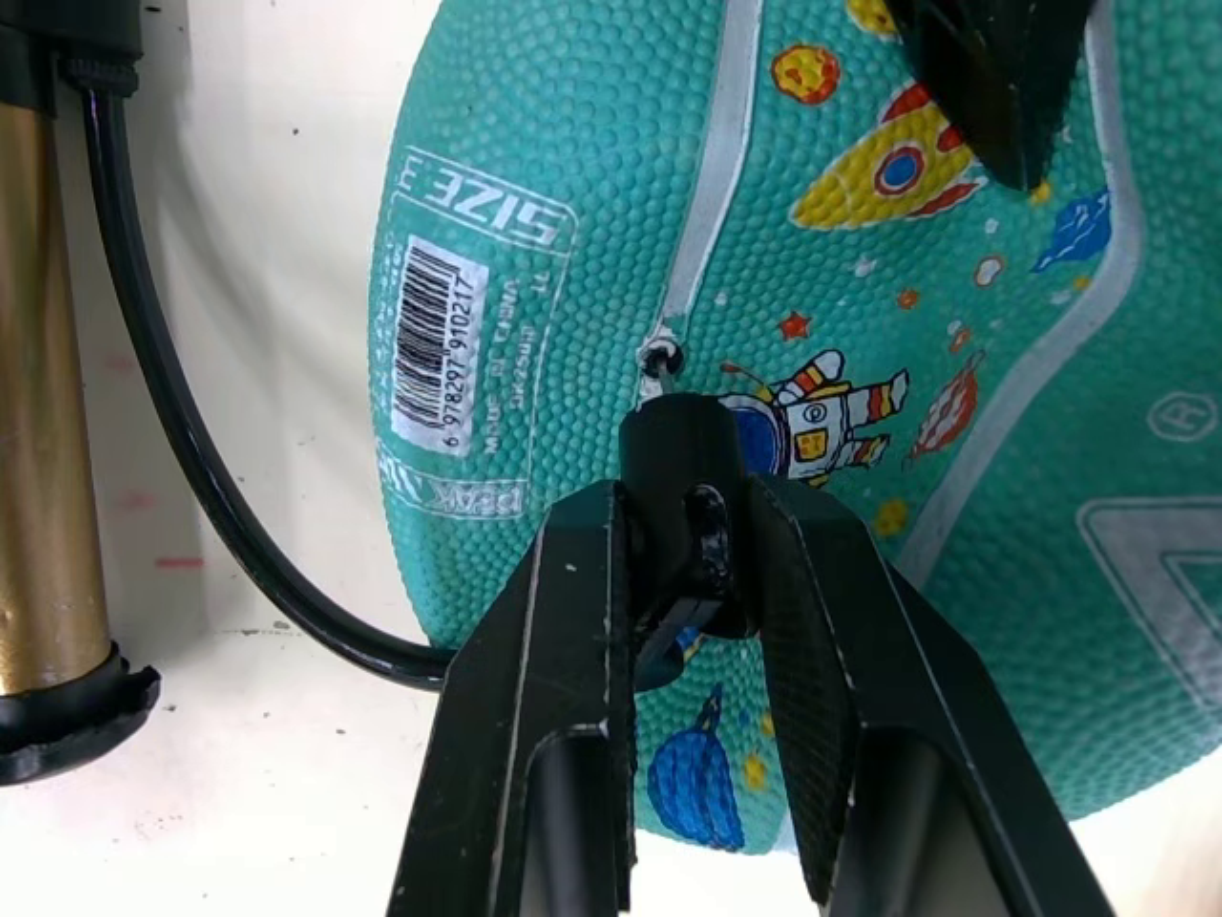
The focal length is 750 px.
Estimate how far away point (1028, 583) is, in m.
0.088
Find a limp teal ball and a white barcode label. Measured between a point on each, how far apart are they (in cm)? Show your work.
Limp teal ball: pixel (919, 363), depth ≈ 11.4 cm
White barcode label: pixel (470, 339), depth ≈ 10.9 cm
Difference across the image ≈ 6.8 cm
Depth difference = 11.4 - 10.9 = 0.5 cm
Distance = √(difference across the image² + depth difference²) = √(6.8² + 0.5²) = 6.8 cm
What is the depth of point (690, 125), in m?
0.096
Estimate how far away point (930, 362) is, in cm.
11.3
